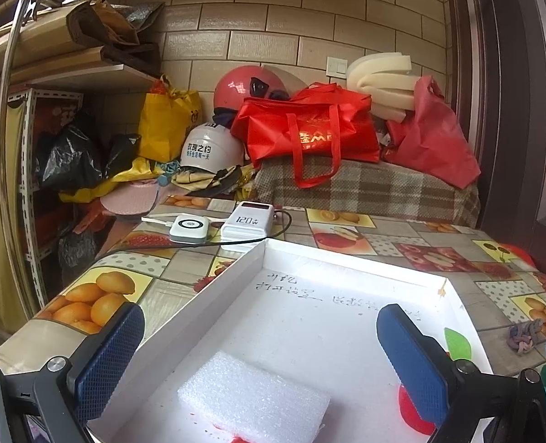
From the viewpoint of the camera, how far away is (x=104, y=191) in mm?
811

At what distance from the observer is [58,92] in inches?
27.36

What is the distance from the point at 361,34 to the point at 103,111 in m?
1.117

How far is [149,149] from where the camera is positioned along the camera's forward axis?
0.821 meters

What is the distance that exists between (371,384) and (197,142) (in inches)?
32.00

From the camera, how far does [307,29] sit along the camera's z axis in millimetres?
932

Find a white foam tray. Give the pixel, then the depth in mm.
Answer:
(249,264), 320 mm

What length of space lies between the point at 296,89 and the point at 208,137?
1.131ft

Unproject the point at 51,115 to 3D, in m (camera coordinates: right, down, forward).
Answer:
(-0.771, -0.386, 0.705)

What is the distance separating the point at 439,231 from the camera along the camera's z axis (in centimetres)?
61.6

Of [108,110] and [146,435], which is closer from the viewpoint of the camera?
[146,435]

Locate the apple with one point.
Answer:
[412, 413]

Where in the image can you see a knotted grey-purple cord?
(525, 335)

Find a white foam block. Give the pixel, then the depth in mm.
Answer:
(255, 398), 151 mm

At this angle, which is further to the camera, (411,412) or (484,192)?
(484,192)

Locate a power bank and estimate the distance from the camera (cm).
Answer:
(247, 220), 43.9 cm

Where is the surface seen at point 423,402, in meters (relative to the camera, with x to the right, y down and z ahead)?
(0.048, 0.055, 0.064)

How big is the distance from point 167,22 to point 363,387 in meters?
1.314

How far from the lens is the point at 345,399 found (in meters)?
0.173

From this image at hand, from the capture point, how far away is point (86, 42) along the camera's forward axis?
47.5cm

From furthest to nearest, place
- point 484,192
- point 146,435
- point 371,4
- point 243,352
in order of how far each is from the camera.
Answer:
point 371,4 → point 484,192 → point 243,352 → point 146,435

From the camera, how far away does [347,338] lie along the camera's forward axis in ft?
0.806
